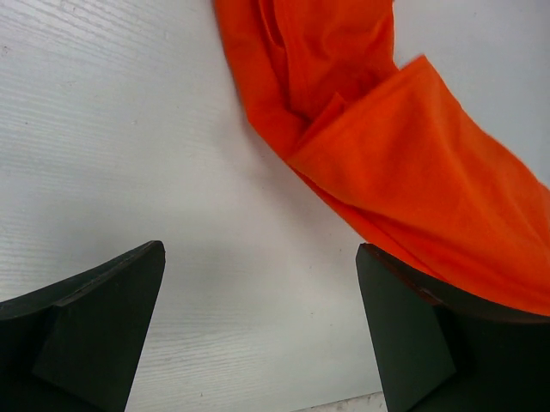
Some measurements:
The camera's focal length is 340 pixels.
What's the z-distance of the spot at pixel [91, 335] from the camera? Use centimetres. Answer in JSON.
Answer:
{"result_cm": 9.1}
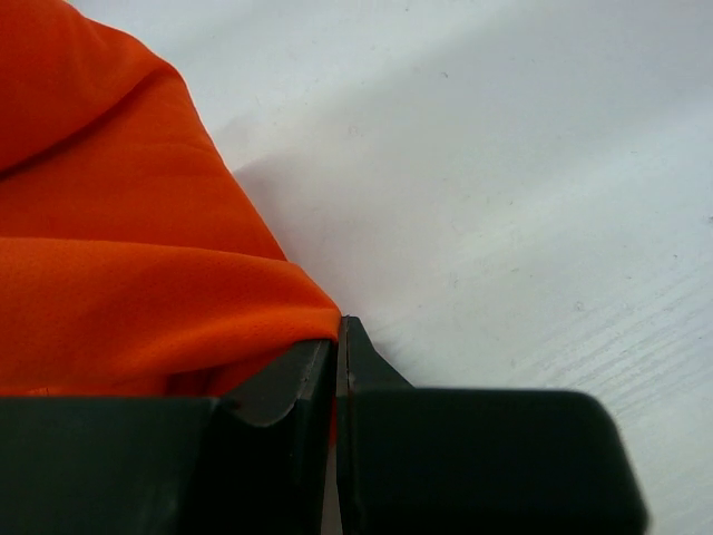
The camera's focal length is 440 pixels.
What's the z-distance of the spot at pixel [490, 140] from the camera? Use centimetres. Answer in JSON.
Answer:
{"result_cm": 18.7}
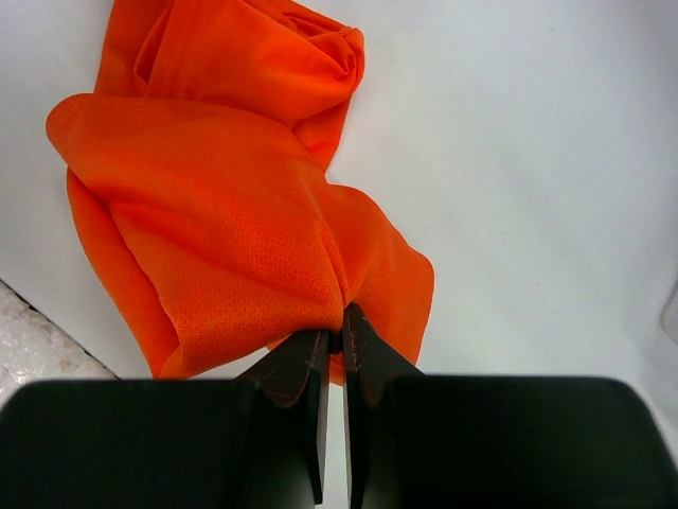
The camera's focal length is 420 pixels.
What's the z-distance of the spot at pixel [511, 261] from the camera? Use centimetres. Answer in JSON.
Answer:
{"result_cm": 38.7}
